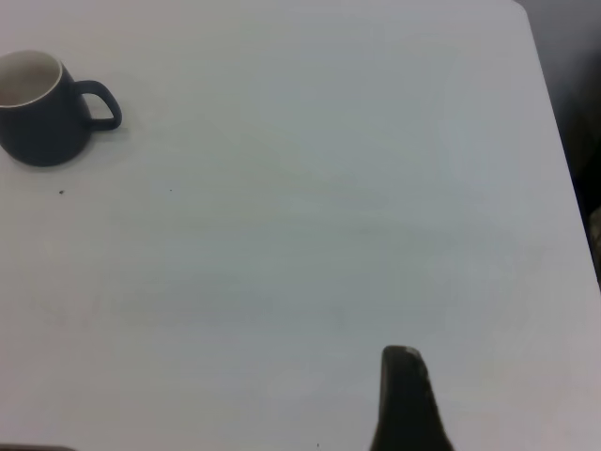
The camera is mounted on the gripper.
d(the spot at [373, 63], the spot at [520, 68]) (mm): 170
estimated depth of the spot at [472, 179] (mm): 584
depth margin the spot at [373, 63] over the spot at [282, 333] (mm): 179
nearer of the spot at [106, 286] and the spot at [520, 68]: spot at [106, 286]
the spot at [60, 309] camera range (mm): 509
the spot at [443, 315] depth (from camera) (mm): 505
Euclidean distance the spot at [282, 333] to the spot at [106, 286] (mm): 166
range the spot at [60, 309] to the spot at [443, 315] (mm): 338
